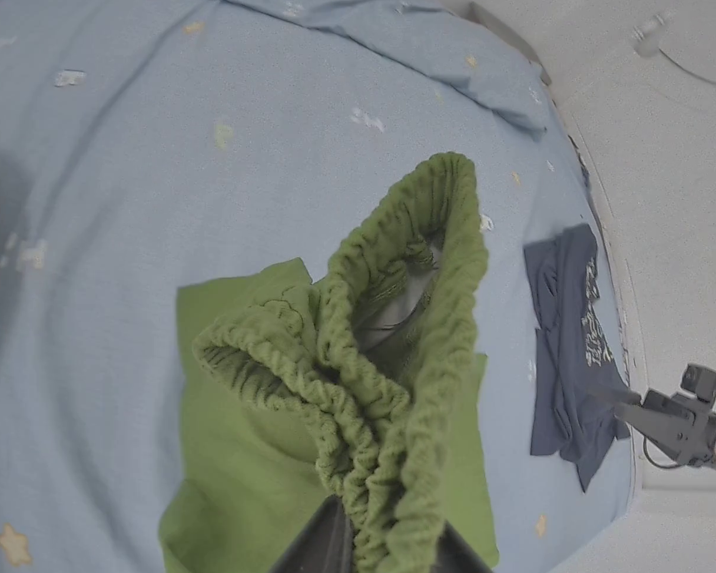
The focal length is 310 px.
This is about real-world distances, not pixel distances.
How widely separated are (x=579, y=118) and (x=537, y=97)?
39.2 centimetres

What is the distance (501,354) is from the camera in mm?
382

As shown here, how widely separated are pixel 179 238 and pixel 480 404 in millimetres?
373

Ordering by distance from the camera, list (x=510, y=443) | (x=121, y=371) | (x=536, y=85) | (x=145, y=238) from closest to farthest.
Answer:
(x=121, y=371) < (x=145, y=238) < (x=510, y=443) < (x=536, y=85)

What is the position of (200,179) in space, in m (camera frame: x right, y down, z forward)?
(-0.156, -0.110, 0.285)

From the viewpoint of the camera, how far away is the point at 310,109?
0.383m

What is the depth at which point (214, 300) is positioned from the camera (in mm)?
245

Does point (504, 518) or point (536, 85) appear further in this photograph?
point (536, 85)

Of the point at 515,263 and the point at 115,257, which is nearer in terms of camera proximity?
the point at 115,257

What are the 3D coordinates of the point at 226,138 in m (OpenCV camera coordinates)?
(-0.144, -0.166, 0.315)

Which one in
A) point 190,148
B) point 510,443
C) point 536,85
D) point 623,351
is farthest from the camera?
point 536,85

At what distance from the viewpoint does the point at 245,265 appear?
0.276 metres

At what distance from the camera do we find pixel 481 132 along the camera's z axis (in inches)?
22.44

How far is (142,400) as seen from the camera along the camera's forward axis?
0.656 ft

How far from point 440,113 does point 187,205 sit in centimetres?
46.4

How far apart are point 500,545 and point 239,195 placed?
516 mm

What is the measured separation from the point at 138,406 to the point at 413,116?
53.5 centimetres

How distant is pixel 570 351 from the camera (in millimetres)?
434

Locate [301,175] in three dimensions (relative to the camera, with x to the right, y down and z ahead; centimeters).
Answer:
(-6.4, -12.6, 33.8)

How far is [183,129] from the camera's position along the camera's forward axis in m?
0.296

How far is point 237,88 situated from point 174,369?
340 mm

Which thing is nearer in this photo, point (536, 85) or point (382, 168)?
point (382, 168)

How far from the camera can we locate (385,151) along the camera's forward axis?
0.415m
